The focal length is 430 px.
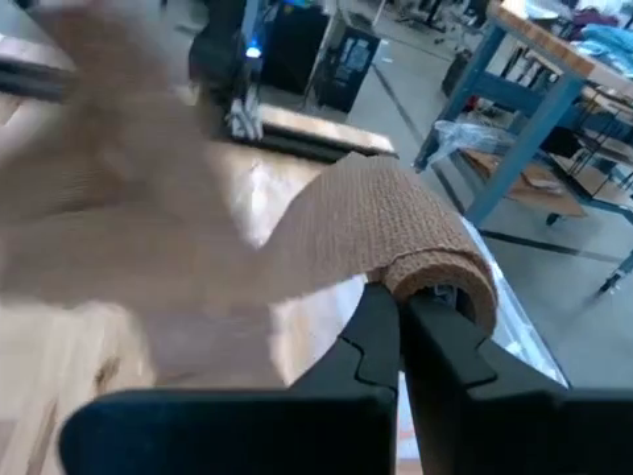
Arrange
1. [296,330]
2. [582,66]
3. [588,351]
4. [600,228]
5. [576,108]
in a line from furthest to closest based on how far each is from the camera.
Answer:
[600,228], [576,108], [588,351], [582,66], [296,330]

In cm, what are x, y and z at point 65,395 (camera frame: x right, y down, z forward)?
(-20.6, 13.0, 37.2)

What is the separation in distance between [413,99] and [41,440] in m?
3.641

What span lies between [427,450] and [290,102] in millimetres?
2773

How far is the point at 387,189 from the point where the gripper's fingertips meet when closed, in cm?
4.2

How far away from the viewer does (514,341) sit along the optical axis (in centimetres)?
36.8

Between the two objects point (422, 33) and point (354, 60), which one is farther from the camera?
point (422, 33)

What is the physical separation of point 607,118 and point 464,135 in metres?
0.938

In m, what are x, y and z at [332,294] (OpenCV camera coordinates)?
(0.022, 0.073, 0.551)

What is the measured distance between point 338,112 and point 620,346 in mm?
2106

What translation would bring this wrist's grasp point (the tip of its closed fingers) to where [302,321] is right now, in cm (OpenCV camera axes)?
(-3.6, 8.0, 39.8)

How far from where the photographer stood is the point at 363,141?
35.98 inches

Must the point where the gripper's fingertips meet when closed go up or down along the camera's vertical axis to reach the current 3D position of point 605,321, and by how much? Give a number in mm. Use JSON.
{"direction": "down", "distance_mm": 417}

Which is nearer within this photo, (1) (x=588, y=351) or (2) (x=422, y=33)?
(1) (x=588, y=351)

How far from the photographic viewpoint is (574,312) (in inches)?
80.97

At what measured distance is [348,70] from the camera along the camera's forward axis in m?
2.679

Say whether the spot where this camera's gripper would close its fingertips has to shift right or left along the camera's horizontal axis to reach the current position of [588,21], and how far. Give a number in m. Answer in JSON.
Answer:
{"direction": "right", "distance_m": 1.082}

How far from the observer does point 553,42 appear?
4.795 feet

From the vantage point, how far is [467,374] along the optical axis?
6.1cm

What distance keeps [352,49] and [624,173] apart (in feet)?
5.836

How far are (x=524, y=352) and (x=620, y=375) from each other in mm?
1958

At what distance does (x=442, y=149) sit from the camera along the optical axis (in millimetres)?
1944

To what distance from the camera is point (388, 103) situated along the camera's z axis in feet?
10.840

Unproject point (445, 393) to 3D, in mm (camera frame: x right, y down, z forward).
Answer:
(20, 24, 66)

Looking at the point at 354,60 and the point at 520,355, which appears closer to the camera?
the point at 520,355

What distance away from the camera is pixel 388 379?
61 mm

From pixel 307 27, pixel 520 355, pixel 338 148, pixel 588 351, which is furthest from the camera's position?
pixel 307 27
